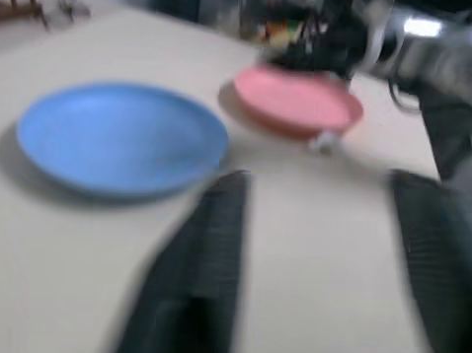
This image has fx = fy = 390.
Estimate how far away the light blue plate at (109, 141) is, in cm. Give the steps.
Actual size: about 18.7 cm
Edges: (18, 141), (227, 141)
Apparent size = 227 - 18 = 209 px
Distance = focal length * actual size / apparent size = 390 * 18.7 / 209 = 34.9 cm
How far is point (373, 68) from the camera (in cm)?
37.5
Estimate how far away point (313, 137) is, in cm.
48.8
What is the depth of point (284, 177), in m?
0.408
